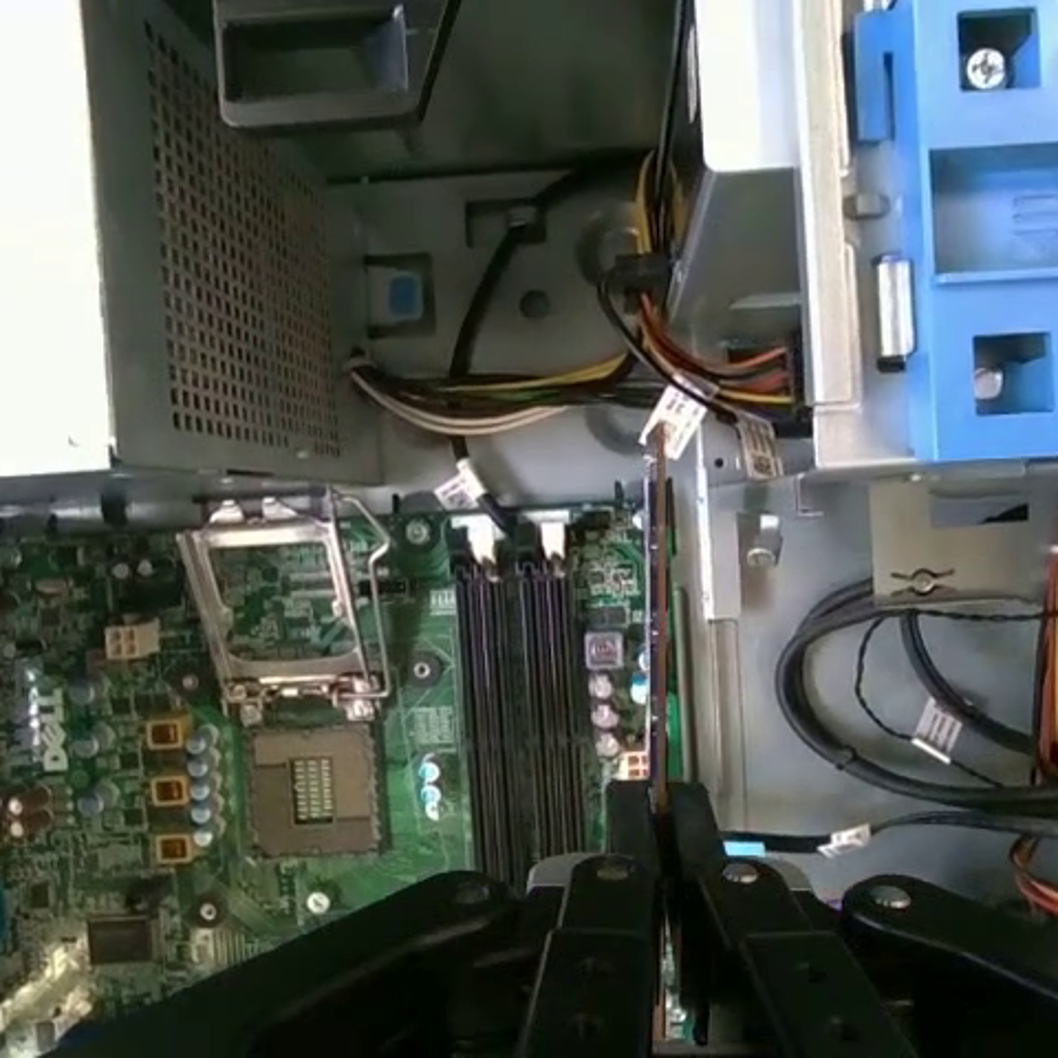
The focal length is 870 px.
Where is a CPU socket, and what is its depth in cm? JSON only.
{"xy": [311, 783], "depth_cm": 27.7}
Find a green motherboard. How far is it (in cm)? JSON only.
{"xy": [91, 662], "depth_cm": 27.1}
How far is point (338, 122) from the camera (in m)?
0.132
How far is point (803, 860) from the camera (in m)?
0.290
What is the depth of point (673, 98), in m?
0.179
